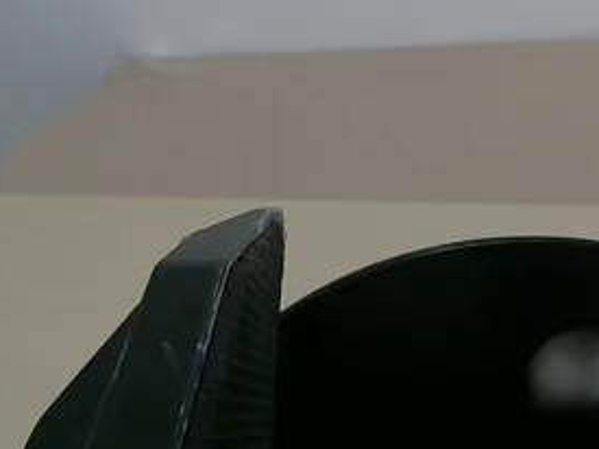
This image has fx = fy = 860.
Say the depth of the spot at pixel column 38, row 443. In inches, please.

2.7

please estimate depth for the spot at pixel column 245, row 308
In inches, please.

3.2

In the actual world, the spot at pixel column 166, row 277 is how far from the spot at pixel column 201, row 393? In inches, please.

0.5

